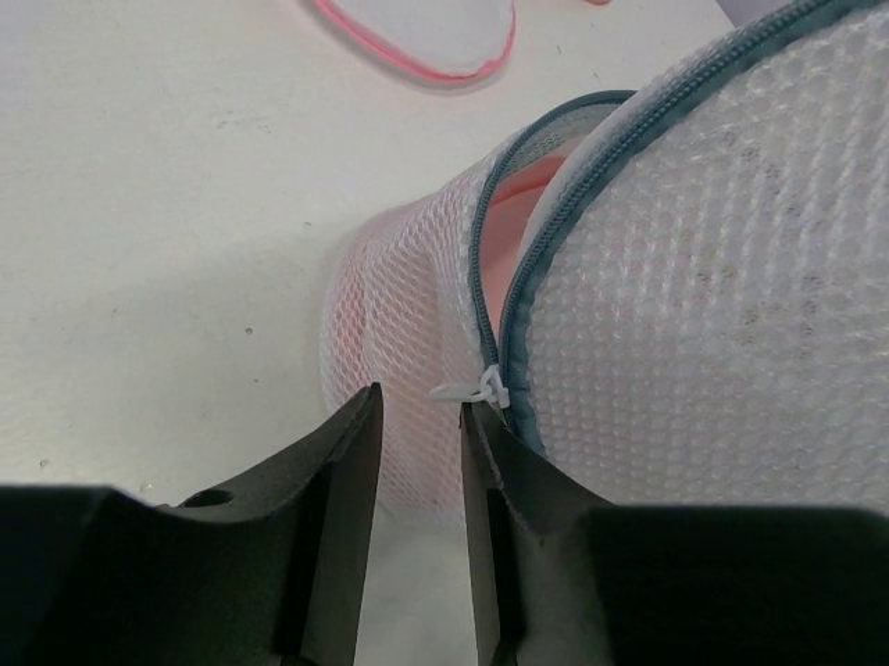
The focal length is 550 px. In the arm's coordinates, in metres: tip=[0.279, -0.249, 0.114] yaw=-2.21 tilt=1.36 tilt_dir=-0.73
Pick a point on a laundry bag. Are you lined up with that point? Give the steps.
Laundry bag: pixel (653, 278)
Where the gripper would land if lowered straight down: (331, 470)
Error right in the picture ~ 0.032 m
Error up in the picture ~ 0.017 m
Picture right, in the arm's axes = (cos(yaw), sin(yaw)) = (cos(-2.21), sin(-2.21)) = (-0.597, -0.803)
Picture up, in the arm's axes = (-sin(yaw), cos(yaw)) = (0.803, -0.597)
Move = error right * picture right + error up * picture up = 0.032 * (-0.597, -0.803) + 0.017 * (0.803, -0.597) = (-0.005, -0.036) m
Target = tip + move = (0.279, -0.249) + (-0.005, -0.036) = (0.274, -0.285) m
Distance to move = sqrt((-0.005)**2 + (-0.036)**2) = 0.036 m
Lined up (within 0.02 m)? 0.036 >= 0.02, so no
